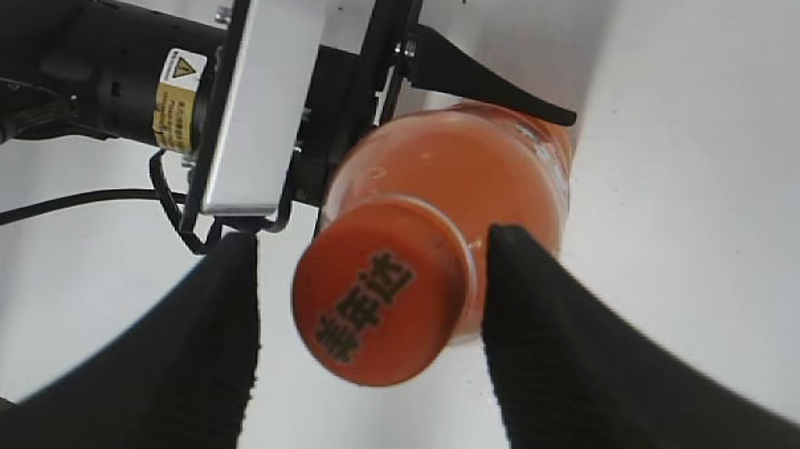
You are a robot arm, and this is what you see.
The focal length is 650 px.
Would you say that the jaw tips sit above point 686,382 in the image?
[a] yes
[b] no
[a] yes
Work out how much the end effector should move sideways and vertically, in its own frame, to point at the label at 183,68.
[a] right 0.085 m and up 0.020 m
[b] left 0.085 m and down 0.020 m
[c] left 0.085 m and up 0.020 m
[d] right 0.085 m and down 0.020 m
[b] left 0.085 m and down 0.020 m
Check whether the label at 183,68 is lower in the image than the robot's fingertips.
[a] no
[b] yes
[a] no
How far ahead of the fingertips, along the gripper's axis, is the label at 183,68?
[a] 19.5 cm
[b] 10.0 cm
[a] 19.5 cm
